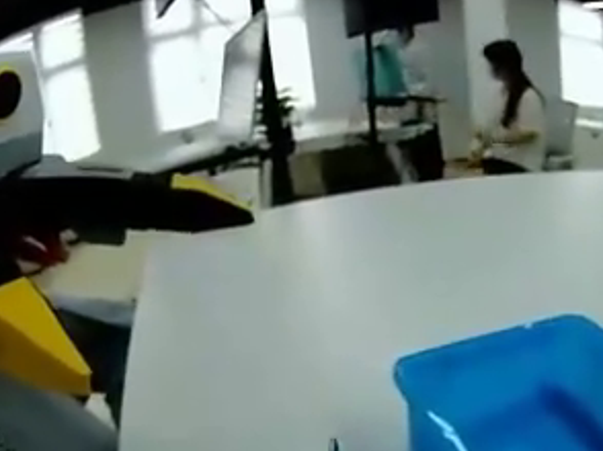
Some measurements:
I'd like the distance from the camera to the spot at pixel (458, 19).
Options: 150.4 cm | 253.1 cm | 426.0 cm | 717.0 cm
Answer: 426.0 cm
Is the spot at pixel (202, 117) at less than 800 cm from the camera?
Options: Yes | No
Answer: Yes
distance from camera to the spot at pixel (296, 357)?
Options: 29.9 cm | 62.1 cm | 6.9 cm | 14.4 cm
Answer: 29.9 cm
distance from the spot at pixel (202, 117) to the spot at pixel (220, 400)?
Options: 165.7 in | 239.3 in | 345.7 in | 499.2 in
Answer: 165.7 in
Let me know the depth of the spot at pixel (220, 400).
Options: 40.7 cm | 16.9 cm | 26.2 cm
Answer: 26.2 cm
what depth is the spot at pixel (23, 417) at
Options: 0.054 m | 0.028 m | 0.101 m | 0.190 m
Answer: 0.190 m
